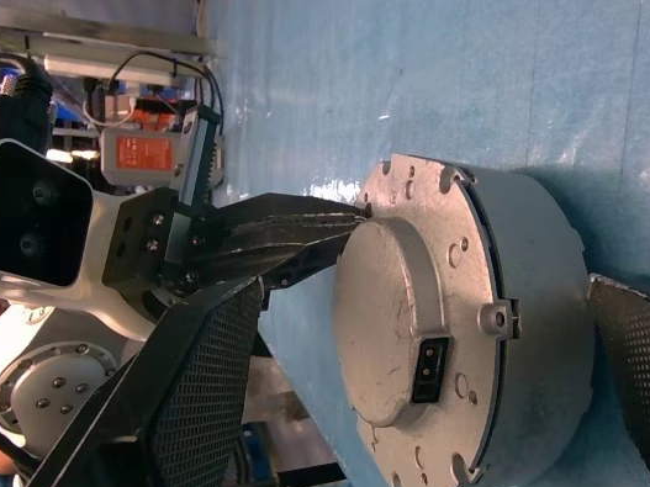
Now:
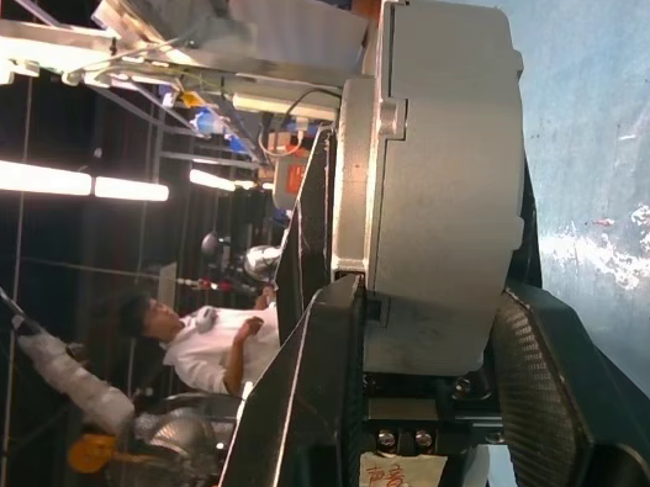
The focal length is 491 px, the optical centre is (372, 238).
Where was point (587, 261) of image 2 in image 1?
hidden
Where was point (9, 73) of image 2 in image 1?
out of view
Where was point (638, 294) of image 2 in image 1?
hidden
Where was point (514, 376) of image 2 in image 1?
on the gripper
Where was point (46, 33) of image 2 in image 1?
out of view
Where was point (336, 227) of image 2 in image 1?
moved
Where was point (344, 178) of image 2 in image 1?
moved
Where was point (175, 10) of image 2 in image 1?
out of view
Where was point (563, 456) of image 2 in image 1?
on the gripper
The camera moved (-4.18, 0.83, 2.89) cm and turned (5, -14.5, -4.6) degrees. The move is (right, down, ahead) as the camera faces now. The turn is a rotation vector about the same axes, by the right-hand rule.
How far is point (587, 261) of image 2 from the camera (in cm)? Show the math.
In image 1: hidden, so can't triangulate
Depth: about 23.9 cm
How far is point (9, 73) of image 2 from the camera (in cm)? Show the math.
In image 1: out of view, so can't triangulate
Depth: about 77.8 cm
